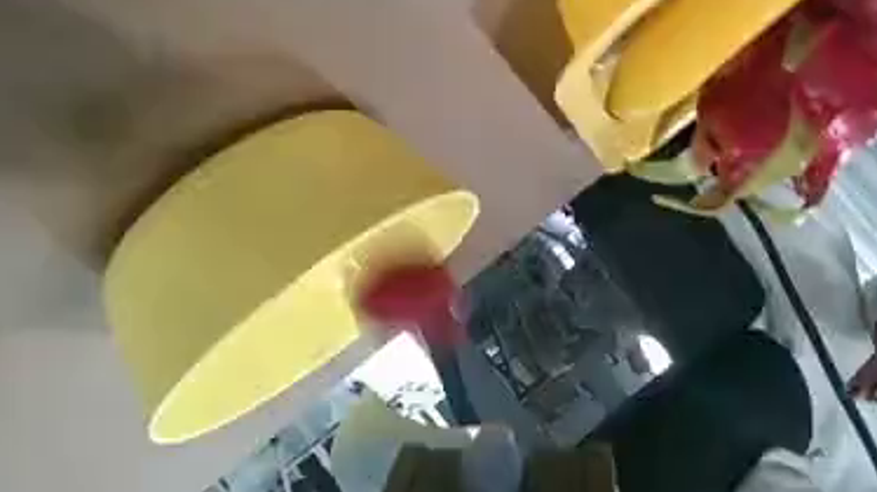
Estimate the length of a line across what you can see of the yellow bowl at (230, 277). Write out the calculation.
Actual size ≈ 9.6 cm
Edges: (128, 361), (414, 153)
Apparent size = sqrt((414 - 128)^2 + (361 - 153)^2) = 354 px
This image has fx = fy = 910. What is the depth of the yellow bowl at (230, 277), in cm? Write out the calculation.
Depth = focal length * actual size / apparent size = 910 * 9.6 / 354 = 24.7 cm
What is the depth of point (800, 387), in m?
1.231
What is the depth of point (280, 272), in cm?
22.5
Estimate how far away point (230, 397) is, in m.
0.300
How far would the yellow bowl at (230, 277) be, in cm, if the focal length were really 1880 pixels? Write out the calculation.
Depth = focal length * actual size / apparent size = 1880 * 9.6 / 354 = 51.0 cm
